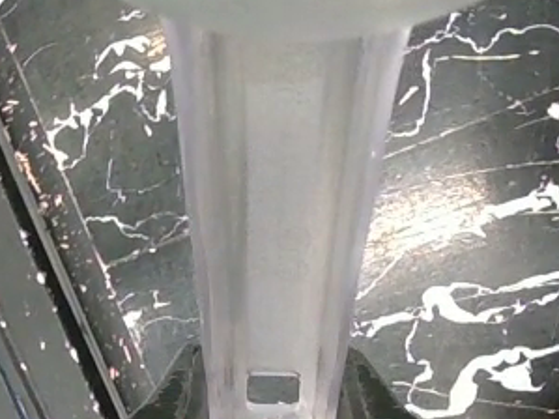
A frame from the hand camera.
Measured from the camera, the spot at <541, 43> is 12.5 inches away.
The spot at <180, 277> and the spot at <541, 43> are 8.5 inches apart.
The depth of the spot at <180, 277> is 15.9 inches.
